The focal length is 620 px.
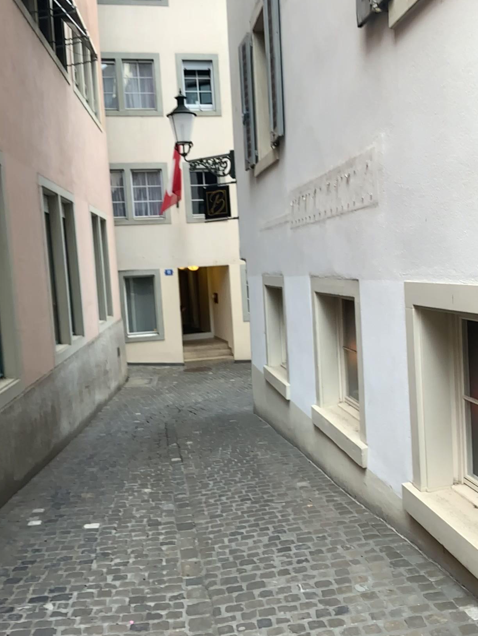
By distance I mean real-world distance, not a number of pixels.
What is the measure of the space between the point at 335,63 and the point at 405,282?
1760 millimetres

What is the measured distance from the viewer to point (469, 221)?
2649 millimetres

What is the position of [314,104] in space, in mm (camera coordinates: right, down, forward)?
(565, -1602, 4635)

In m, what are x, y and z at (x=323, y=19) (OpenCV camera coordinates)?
(0.57, -2.03, 4.20)

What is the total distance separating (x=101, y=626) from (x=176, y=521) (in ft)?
4.72

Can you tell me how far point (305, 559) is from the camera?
137 inches

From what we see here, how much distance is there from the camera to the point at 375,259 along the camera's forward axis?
3795mm

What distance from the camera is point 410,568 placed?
323 cm

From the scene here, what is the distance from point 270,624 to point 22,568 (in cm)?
163

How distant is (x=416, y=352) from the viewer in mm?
3384

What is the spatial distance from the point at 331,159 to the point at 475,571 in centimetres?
281

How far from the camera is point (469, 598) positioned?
2.87m

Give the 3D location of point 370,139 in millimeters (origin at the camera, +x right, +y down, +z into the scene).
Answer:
(797, -1088, 3763)

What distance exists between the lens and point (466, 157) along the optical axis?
2623 millimetres

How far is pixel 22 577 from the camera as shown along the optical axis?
353 cm

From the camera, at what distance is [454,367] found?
3.46 metres

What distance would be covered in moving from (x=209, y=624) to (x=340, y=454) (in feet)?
6.86

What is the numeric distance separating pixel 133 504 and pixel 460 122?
3599 mm
